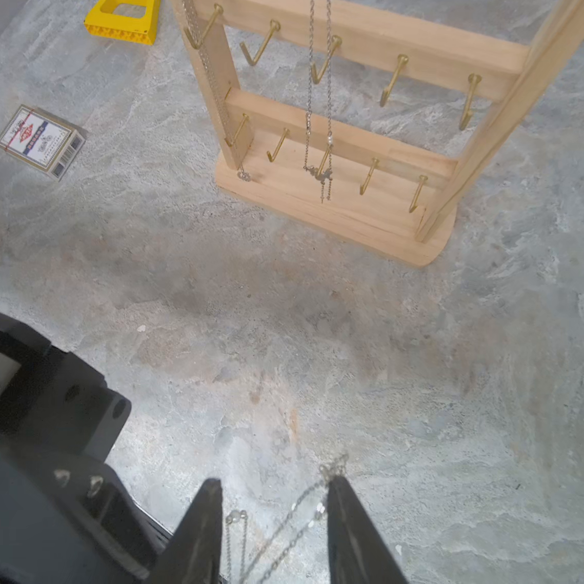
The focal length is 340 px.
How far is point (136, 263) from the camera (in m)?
0.39
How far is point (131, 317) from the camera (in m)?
0.37
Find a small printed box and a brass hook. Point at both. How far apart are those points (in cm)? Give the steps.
Small printed box: pixel (40, 138), depth ≈ 42.1 cm
Brass hook: pixel (276, 25), depth ≈ 21.0 cm
Offset across the image ≈ 28.6 cm
Depth offset = 42.1 - 21.0 = 21.1 cm
Distance = √(offset across the image² + depth offset²) = √(28.6² + 21.1²) = 35.5 cm
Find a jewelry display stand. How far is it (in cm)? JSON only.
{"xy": [399, 189], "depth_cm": 35.7}
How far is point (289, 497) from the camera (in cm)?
31.5
